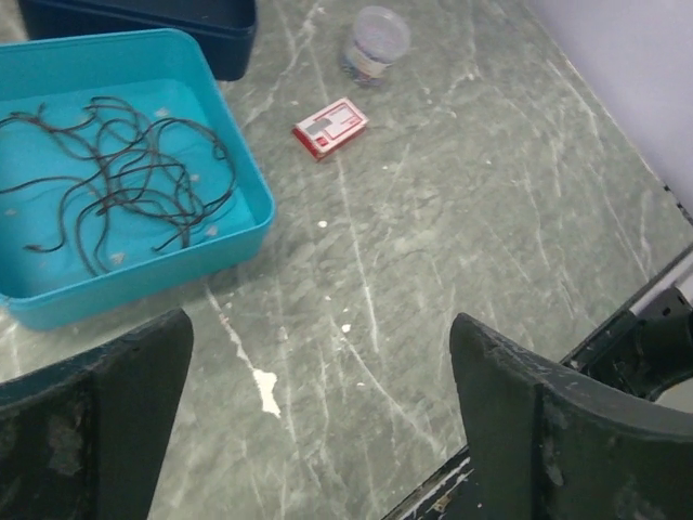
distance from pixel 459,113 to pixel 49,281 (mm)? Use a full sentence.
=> Pixel 459,113 and pixel 49,281 are 440 mm apart.
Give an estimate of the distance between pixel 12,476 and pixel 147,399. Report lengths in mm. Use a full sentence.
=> The real-world distance between pixel 12,476 and pixel 147,399 is approximately 47 mm.
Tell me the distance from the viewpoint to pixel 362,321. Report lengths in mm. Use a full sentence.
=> Pixel 362,321 sits 395 mm from the camera.
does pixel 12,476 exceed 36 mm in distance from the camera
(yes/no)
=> Yes
